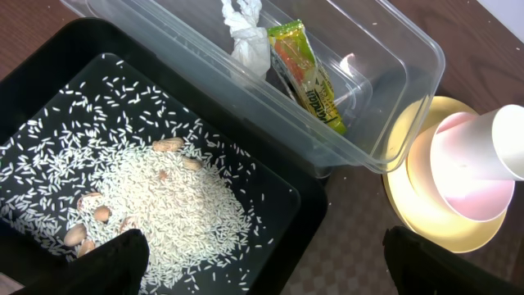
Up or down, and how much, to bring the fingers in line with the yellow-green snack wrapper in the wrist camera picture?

2.2 cm up

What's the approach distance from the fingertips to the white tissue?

approx. 19.5 cm

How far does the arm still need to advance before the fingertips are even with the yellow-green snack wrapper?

approx. 21.5 cm

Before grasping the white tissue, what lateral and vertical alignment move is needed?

1.1 cm left, 4.2 cm up

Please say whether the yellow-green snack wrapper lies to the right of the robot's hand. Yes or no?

yes

